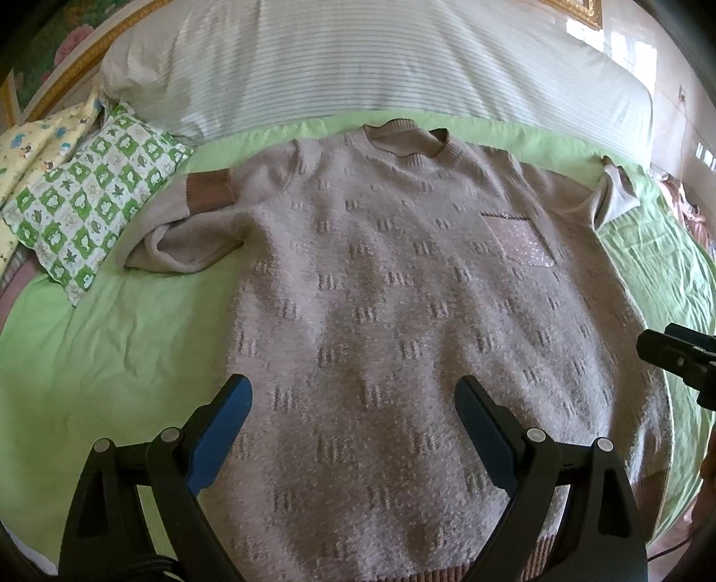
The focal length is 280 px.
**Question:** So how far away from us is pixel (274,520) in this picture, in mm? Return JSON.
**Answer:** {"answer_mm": 133}

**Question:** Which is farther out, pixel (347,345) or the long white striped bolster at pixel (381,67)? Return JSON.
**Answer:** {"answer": "long white striped bolster at pixel (381,67)"}

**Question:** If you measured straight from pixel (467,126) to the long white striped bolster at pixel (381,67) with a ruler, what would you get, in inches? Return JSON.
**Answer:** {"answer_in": 7.8}

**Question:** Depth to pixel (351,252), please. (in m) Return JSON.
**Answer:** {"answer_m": 0.271}

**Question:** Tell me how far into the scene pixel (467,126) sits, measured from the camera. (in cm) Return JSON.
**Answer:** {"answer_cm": 42.3}

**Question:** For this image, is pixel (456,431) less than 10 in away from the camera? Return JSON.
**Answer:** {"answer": true}

